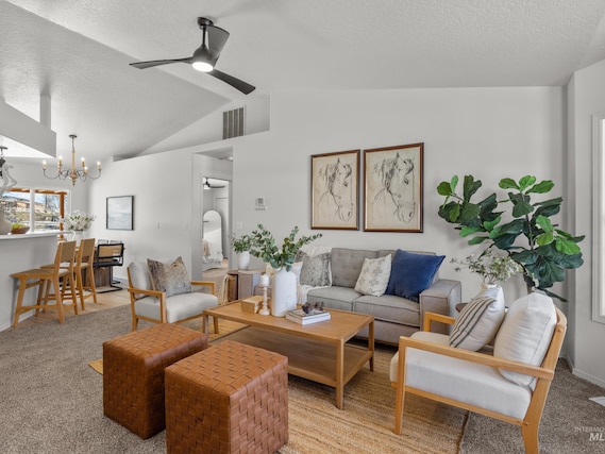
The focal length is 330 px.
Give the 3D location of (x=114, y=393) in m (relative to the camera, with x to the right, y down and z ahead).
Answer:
(-1.16, 1.03, 1.99)

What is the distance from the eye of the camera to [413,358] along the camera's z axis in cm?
199

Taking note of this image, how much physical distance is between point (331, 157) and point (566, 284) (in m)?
2.85

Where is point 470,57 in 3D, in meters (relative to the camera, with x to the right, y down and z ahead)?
(1.47, -1.48, 2.97)

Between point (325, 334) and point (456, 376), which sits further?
point (325, 334)

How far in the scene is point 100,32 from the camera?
3276 mm

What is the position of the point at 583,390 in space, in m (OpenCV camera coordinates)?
(2.09, 1.22, 2.56)

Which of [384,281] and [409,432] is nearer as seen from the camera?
[409,432]

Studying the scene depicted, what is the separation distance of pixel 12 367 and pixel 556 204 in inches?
189

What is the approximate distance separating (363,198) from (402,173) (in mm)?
569

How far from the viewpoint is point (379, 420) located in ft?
6.93

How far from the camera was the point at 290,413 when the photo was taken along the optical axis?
218cm

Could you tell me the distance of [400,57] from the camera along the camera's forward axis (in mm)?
3170

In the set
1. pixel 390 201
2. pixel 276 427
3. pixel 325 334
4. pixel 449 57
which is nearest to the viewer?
pixel 276 427

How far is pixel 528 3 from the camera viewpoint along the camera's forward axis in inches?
85.6

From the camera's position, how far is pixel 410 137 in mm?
3984

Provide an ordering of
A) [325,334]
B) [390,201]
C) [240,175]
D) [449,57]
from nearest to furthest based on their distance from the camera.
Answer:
[325,334] < [449,57] < [390,201] < [240,175]

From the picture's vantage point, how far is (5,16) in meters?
3.18

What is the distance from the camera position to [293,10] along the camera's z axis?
266 centimetres

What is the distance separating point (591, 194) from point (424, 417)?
7.27 feet

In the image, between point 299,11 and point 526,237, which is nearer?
point 299,11

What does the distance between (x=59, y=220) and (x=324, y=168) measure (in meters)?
6.57

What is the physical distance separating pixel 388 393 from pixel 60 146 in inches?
274
